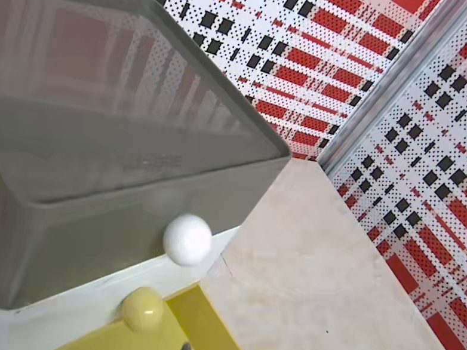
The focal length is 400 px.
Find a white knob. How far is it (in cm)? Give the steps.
Pixel: (186, 235)
Opposite edges: (163, 240), (211, 240)
Span in the image = 211 − 163 = 48 px
True span ≈ 2.7 cm
Distance from the camera = focal length × true span ÷ span in the image = 400 × 2.7 ÷ 48 = 22.5 cm
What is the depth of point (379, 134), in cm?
80.7
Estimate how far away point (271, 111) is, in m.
0.739
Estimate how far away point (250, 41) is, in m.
0.625
